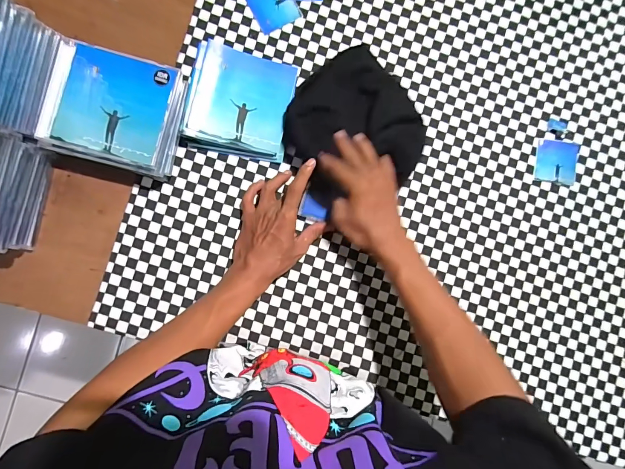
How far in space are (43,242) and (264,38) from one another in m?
0.41

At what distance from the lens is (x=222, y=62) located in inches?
17.69

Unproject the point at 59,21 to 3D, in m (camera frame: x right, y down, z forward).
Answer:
(-0.337, -0.283, 0.448)

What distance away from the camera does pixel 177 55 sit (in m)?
0.46

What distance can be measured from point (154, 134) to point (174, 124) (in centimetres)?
3.2

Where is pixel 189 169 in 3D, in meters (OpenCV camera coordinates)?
(-0.169, -0.089, 0.459)

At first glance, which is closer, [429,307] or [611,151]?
[429,307]

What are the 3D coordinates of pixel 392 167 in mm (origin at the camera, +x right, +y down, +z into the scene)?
(105, -88, 440)

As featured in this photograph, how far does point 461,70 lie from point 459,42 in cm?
4.2

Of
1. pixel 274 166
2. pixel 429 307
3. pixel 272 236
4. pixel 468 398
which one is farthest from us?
pixel 274 166

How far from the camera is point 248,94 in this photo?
17.82 inches

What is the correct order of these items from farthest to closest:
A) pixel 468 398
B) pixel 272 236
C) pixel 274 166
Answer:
pixel 274 166, pixel 272 236, pixel 468 398

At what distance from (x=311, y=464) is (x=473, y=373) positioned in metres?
0.19

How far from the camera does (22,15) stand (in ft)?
1.14

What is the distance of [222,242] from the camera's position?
1.505ft

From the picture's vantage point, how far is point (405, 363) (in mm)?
465

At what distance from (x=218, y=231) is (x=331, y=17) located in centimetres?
34.8

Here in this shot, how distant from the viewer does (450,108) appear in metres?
0.49

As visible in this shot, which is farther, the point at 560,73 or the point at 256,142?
the point at 560,73

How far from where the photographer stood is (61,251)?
0.45 m

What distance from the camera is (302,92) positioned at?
1.475ft

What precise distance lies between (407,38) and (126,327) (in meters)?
0.57
